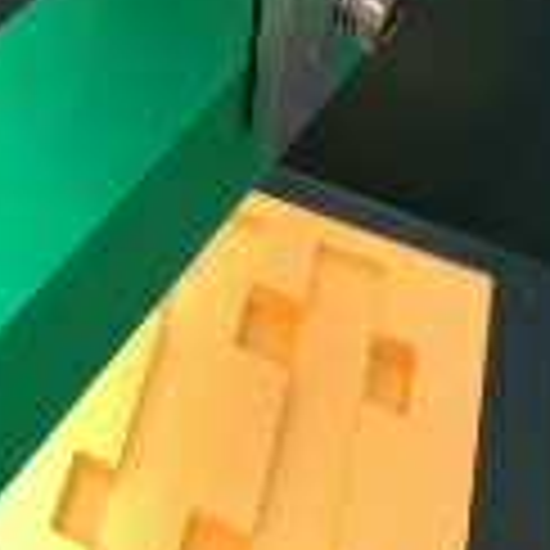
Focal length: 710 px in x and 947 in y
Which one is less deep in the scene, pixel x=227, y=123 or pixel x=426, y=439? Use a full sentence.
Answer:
In the comparison between pixel x=227, y=123 and pixel x=426, y=439, the closer to the camera is pixel x=227, y=123.
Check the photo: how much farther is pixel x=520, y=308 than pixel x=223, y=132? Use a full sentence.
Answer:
Behind pixel x=223, y=132, at a greater camera distance, sits pixel x=520, y=308, by 35.5 cm.
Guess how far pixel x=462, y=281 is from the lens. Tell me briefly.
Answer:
The z-distance from the camera to pixel x=462, y=281 is 42.4 cm.
